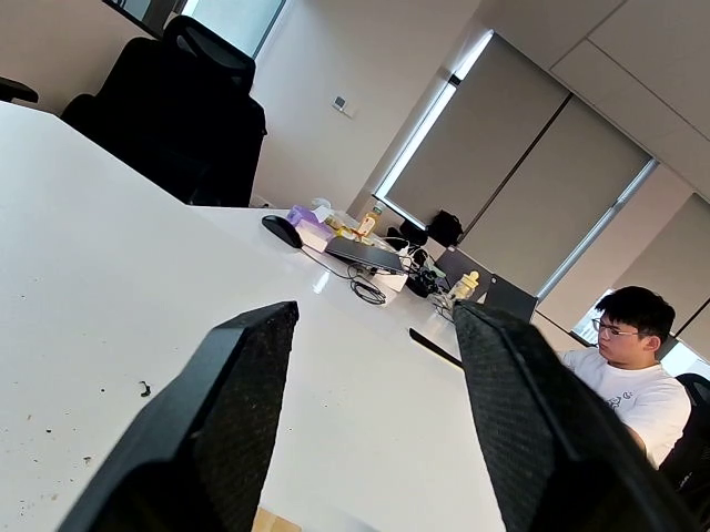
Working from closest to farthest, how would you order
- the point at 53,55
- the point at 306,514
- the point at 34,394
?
the point at 34,394 → the point at 306,514 → the point at 53,55

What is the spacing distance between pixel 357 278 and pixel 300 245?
17.9cm

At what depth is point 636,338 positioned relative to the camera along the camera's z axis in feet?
3.750

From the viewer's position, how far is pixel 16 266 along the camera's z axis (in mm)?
243

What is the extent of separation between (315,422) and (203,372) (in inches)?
10.23

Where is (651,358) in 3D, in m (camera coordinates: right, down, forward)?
(0.988, 0.245, 1.170)

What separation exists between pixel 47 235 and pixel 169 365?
0.555ft

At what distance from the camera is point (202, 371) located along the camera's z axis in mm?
62

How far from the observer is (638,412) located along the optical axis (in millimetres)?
1065

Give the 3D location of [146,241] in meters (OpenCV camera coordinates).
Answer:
(-0.250, -0.053, 0.383)

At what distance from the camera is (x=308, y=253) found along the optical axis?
2.547 ft

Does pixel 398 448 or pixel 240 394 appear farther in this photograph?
pixel 398 448

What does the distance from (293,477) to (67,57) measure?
1.434 meters

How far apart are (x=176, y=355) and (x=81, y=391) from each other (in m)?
0.072

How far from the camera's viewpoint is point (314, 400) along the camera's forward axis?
32.5cm

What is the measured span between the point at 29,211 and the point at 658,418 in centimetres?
148.8

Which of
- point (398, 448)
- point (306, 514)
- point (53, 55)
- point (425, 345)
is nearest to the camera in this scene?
point (306, 514)

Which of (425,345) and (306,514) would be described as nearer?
(306,514)

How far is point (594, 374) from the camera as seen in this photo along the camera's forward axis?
4.162 feet

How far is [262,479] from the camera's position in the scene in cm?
7.5

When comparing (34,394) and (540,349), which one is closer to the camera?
(540,349)

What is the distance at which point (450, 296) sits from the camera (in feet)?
4.467

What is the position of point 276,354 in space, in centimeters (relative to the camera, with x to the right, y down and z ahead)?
(-2.3, 1.7, 8.6)
